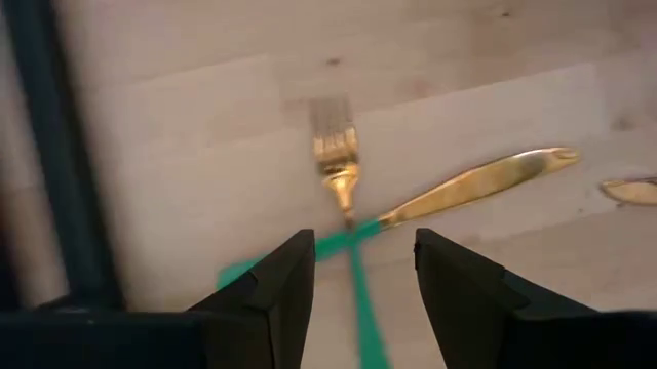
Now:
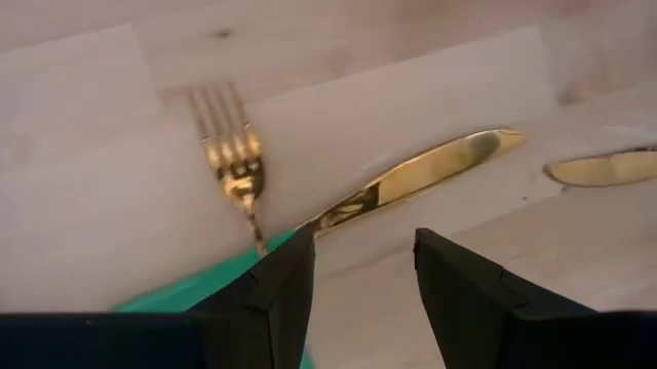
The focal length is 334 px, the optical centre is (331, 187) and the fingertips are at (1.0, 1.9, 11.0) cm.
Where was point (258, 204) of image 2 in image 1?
[349, 193]
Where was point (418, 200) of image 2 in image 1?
[481, 204]
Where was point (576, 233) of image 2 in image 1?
[632, 247]
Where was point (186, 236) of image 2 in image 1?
[290, 215]
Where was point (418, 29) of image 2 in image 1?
[488, 63]
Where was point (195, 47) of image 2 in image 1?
[314, 71]
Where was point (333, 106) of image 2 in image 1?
[415, 120]
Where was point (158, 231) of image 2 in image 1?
[269, 209]
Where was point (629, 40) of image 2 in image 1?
out of view
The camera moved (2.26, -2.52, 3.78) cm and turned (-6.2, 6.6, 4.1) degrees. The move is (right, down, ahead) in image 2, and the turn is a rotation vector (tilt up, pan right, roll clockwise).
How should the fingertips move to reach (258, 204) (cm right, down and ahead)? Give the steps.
Match in image 1: (349, 193)
Lens distortion: small
Corrected for the turn = (349, 193) rotated by (6.2, -6.6, -4.1) degrees = (310, 157)
Parallax in x = 310 − 258 = 52 px
Pixels from centre = 310 − 331 = -21 px
Depth = (focal length × move right − pixels from centre × move ahead) ÷ parallax = (334 × 2.26 − (-21) × 3.78) ÷ 52 = (754.84 − (-79.38)) ÷ 52 = 834.22 ÷ 52 = 16.0 cm
Right of the camera = (x − centre x) × depth ÷ focal length = (258 − 331) × 16.0 ÷ 334 = -3.5 cm
Down from the camera = (y − centre y) × depth ÷ focal length = (204 − 187) × 16.0 ÷ 334 = 0.8 cm
From the fingertips = (right, down, depth) − fingertips = (-3.5, 0.8, 16.0) − (1.0, 1.9, 11.0) = (-4.5, -1.1, 5.0) cm
Between the fingers? no
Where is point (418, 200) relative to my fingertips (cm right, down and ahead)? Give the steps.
Match in image 1: (481, 204)
Lens distortion: small
Corrected for the turn = (481, 204) rotated by (6.2, -6.6, -4.1) degrees = (437, 159)
Parallax in y = 159 − 200 = -41 px
Pixels from centre = 159 − 187 = -28 px
Depth = (focal length × move down − pixels from centre × move ahead) ÷ parallax = (334 × (-2.52) − (-28) × 3.78) ÷ (-41) = (-841.68 − (-105.84)) ÷ (-41) = -735.84 ÷ (-41) = 17.9 cm
Right of the camera = (x − centre x) × depth ÷ focal length = (418 − 331) × 17.9 ÷ 334 = 4.7 cm
Down from the camera = (y − centre y) × depth ÷ focal length = (200 − 187) × 17.9 ÷ 334 = 0.7 cm
From the fingertips = (right, down, depth) − fingertips = (4.7, 0.7, 17.9) − (1.0, 1.9, 11.0) = (3.7, -1.2, 6.9) cm
Between the fingers? no
